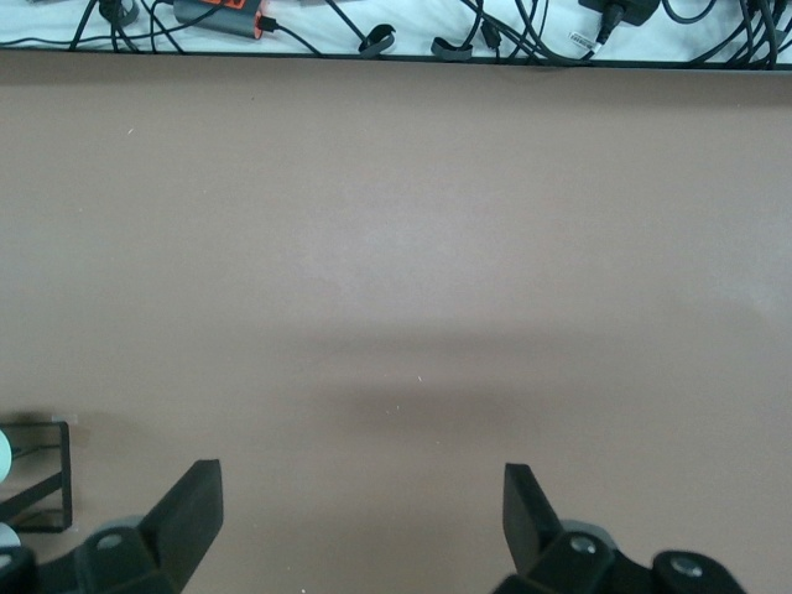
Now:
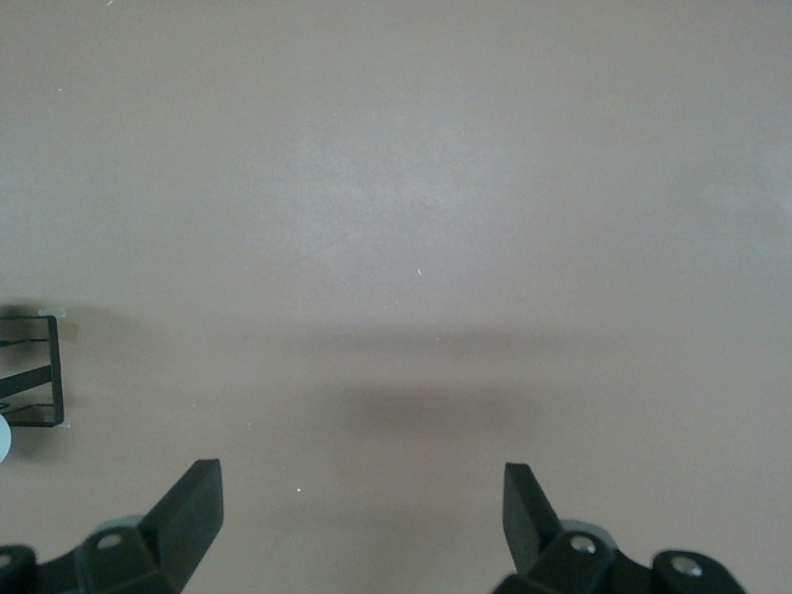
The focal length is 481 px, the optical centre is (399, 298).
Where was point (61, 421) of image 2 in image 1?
[69, 525]
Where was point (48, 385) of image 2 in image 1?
[59, 491]
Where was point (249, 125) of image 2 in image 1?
[256, 241]
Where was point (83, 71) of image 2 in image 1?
[101, 192]
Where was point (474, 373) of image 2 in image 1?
[474, 472]
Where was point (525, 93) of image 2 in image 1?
[516, 209]
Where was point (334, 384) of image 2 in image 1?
[339, 485]
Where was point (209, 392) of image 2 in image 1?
hidden
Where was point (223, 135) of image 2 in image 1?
[232, 250]
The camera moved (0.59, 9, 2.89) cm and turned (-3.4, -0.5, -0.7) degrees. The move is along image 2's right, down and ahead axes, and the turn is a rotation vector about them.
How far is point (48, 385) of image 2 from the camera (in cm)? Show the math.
Match in image 1: (59, 491)
Lens distortion: small
Without the rotation = (59, 491) rotated by (3.4, 0.5, 0.7) degrees = (70, 454)
Parallax in y = 454 - 385 = 69 px
Pixels from centre = 454 - 298 = 156 px
Depth = (focal length * move down - pixels from centre * move ahead) / parallax = (481 * 9 - 156 * 2.89) / 69 = (4329 - 450.84) / 69 = 3878.16 / 69 = 56.2 cm
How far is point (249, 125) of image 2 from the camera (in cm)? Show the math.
Match in image 1: (256, 241)
Lens distortion: small
Without the rotation = (256, 241) rotated by (3.4, 0.5, 0.7) degrees = (260, 210)
Parallax in y = 210 - 125 = 85 px
Pixels from centre = 210 - 298 = -88 px
Depth = (focal length * move down - pixels from centre * move ahead) / parallax = (481 * 9 - (-88) * 2.89) / 85 = (4329 - (-254.32)) / 85 = 4583.32 / 85 = 53.9 cm
